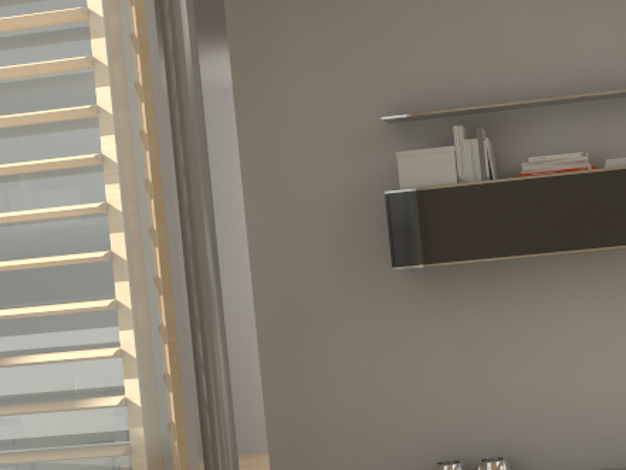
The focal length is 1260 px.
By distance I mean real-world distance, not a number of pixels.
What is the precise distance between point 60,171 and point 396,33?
7.24 feet

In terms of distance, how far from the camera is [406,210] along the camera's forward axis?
490 centimetres

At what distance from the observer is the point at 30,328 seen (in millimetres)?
3091

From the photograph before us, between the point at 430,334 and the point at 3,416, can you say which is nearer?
the point at 3,416

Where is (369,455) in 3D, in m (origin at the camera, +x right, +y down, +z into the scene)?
(0.24, 0.92, 5.25)

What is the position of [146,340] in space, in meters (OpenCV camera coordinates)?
(-0.51, 0.32, 3.88)

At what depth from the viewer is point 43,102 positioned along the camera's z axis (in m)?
3.30

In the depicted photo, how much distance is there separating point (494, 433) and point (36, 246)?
8.41 ft

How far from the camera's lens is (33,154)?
10.5 feet

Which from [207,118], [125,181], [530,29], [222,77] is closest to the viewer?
[125,181]

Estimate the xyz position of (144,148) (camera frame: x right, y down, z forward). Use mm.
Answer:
(-535, -275, 4029)

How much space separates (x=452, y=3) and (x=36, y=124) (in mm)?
2399

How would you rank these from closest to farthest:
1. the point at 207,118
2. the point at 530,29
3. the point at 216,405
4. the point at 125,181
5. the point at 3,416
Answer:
1. the point at 3,416
2. the point at 125,181
3. the point at 216,405
4. the point at 530,29
5. the point at 207,118

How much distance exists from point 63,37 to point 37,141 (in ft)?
1.25

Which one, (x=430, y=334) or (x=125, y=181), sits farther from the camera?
(x=430, y=334)

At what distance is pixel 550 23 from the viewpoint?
508 cm

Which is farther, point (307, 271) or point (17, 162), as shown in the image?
point (307, 271)

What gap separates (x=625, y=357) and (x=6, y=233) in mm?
2870

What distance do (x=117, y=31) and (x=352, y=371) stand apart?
1968mm

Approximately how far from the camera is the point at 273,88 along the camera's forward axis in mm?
5317

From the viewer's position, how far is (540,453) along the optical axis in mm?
5102

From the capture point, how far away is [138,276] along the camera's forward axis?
152 inches

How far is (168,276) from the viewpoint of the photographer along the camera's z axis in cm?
413
